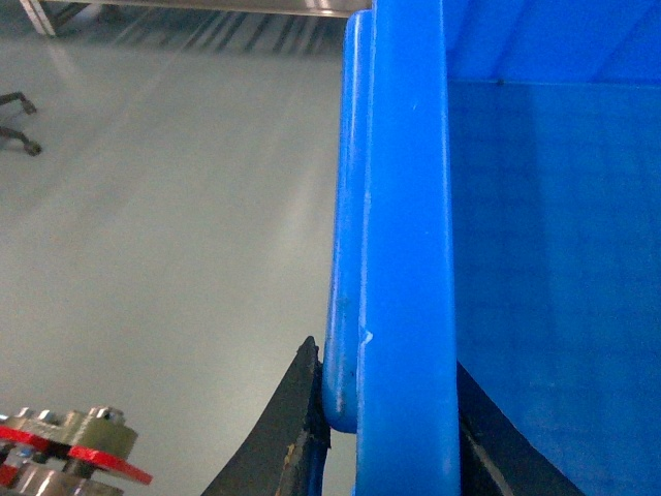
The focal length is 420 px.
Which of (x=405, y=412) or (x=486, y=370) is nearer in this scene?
(x=405, y=412)

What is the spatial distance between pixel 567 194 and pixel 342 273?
0.22 meters

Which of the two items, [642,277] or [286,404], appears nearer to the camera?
[286,404]

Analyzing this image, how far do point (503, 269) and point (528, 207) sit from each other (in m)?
0.04

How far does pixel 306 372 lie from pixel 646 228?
0.26 meters

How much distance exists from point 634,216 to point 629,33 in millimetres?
104

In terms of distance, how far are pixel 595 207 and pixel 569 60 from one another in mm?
92

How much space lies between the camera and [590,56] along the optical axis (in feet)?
0.82

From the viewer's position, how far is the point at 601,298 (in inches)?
9.06

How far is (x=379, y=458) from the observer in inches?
2.46

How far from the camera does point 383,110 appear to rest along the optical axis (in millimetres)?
80

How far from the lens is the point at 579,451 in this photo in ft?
0.69

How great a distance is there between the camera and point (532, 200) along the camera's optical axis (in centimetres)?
24.9

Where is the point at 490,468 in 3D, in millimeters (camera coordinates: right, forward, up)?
(24, 66, -34)

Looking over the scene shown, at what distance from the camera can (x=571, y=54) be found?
0.816ft

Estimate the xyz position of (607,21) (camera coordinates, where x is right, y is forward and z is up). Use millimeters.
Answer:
(145, 226, 129)

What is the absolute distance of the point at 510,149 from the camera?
0.850 feet

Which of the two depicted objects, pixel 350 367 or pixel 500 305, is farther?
pixel 500 305

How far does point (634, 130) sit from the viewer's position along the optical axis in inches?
10.44

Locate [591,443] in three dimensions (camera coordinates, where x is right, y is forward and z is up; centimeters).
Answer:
(12.8, 21.2, -9.6)

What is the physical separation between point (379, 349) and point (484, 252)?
0.636ft
